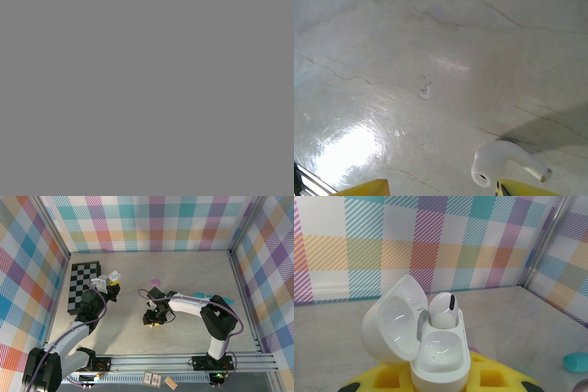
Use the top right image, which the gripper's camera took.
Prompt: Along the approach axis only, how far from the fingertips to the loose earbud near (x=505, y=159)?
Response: 0.5 in

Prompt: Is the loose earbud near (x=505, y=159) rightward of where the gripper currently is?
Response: yes

